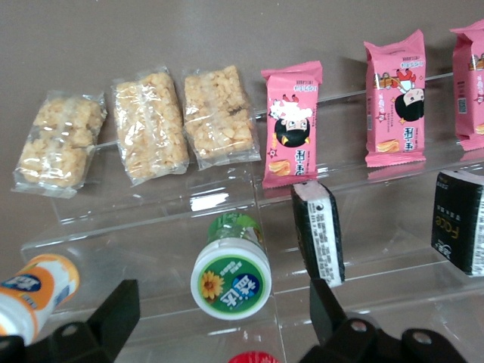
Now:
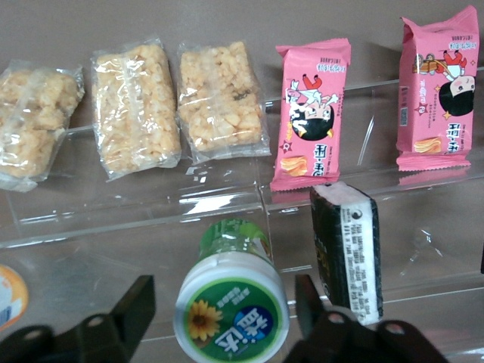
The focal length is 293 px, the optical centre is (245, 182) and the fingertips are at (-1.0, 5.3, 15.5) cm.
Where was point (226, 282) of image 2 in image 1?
[225, 258]
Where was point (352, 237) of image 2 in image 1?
[318, 224]
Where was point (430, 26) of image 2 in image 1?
[388, 46]
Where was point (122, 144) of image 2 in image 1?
[142, 156]
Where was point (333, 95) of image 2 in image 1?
[308, 110]
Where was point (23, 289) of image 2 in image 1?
[75, 272]
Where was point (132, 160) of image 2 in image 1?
[150, 169]
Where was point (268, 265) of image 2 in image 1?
[256, 246]
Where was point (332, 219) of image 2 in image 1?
[302, 211]
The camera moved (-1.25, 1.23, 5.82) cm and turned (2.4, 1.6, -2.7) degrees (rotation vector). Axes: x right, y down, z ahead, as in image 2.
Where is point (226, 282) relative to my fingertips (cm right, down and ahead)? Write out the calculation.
Same point in image 1: (225, 258)
Lens distortion: small
Corrected for the turn = (225, 258) rotated by (-2.4, -1.6, 2.7) degrees = (213, 270)
Disparity in x = 213 - 226 = -13 px
Pixels from centre = 213 - 245 = -32 px
Depth = (focal length * move right - pixels from centre * move ahead) / disparity = (293 * (-1.25) - (-32) * 5.82) / (-13) = (-366.25 - (-186.24)) / (-13) = -180.01 / (-13) = 13.8 cm
Right of the camera = (x - centre x) * depth / focal length = (226 - 245) * 13.8 / 293 = -0.9 cm
Down from the camera = (y - centre y) * depth / focal length = (282 - 182) * 13.8 / 293 = 4.7 cm
Offset = (right, down, depth) - fingertips = (-0.9, 4.7, 13.8) - (-1.0, 5.3, 15.5) = (0.1, -0.6, -1.7) cm
Between the fingers? yes
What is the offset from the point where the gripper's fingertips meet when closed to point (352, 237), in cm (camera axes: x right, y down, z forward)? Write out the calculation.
Same point in image 1: (318, 224)
Lens distortion: small
Corrected for the turn = (318, 224) rotated by (-2.4, -1.6, 2.7) degrees = (308, 240)
Disparity in x = 308 - 352 = -44 px
Pixels from centre = 308 - 245 = 63 px
Depth = (focal length * move right - pixels from centre * move ahead) / disparity = (293 * (-1.25) - 63 * 5.82) / (-44) = (-366.25 - 366.66) / (-44) = -732.91 / (-44) = 16.7 cm
Right of the camera = (x - centre x) * depth / focal length = (352 - 245) * 16.7 / 293 = 6.1 cm
Down from the camera = (y - centre y) * depth / focal length = (237 - 182) * 16.7 / 293 = 3.1 cm
Offset = (right, down, depth) - fingertips = (6.1, 3.1, 16.7) - (-1.0, 5.3, 15.5) = (7.1, -2.2, 1.2) cm
Between the fingers? no
